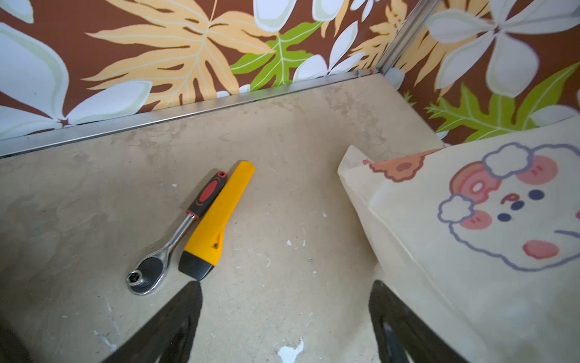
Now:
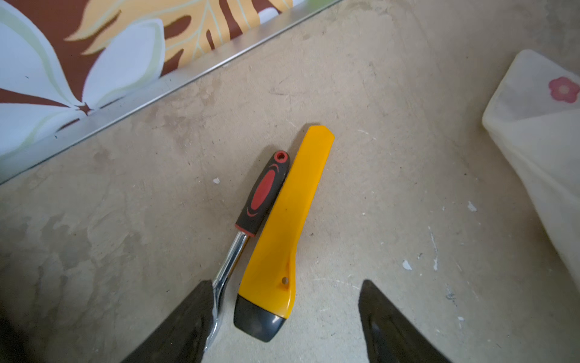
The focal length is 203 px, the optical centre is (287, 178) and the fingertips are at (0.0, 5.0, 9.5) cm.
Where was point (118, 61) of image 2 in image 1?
[110, 98]
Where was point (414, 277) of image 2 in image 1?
[292, 249]
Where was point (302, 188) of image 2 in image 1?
[233, 193]
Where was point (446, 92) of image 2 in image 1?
[318, 156]
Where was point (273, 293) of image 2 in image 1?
[208, 250]
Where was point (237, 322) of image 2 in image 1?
[181, 268]
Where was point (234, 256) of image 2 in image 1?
[183, 230]
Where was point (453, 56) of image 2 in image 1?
[322, 140]
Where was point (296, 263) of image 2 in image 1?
[224, 237]
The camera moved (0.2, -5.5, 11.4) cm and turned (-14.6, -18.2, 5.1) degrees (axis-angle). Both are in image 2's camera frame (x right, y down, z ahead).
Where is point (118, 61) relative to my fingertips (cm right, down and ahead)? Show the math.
In image 1: (110, 98)
Lens distortion: small
Corrected for the turn = (110, 98) rotated by (14.6, 18.2, -5.1) degrees = (181, 68)
Parallax in x = 181 − 118 = 63 px
Pixels from centre = 181 − 287 = -106 px
Depth = (focal length × move right − pixels from centre × move ahead) ÷ parallax = (203 × 0.2 − (-106) × 11.4) ÷ 63 = (40.6 − (-1208.4)) ÷ 63 = 1249 ÷ 63 = 19.8 cm
Right of the camera ≈ -16.5 cm
Down from the camera ≈ -10.6 cm
Offset = (right, down, depth) − fingertips = (-16.5, -10.6, 19.8) − (0.0, 5.0, 9.5) = (-16.5, -15.6, 10.3) cm
Between the fingers? no
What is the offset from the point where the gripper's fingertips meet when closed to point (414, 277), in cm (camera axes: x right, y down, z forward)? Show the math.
In image 1: (292, 249)
Lens distortion: small
Corrected for the turn = (292, 249) rotated by (14.6, 18.2, -5.1) degrees = (362, 193)
Parallax in y = 193 − 277 = -84 px
Pixels from centre = 193 − 178 = 15 px
Depth = (focal length × move down − pixels from centre × move ahead) ÷ parallax = (203 × (-5.5) − 15 × 11.4) ÷ (-84) = (-1116.5 − 171) ÷ (-84) = -1287.5 ÷ (-84) = 15.3 cm
Right of the camera ≈ 9.5 cm
Down from the camera ≈ 7.1 cm
Offset = (right, down, depth) − fingertips = (9.5, 7.1, 15.3) − (0.0, 5.0, 9.5) = (9.5, 2.1, 5.8) cm
Between the fingers? no
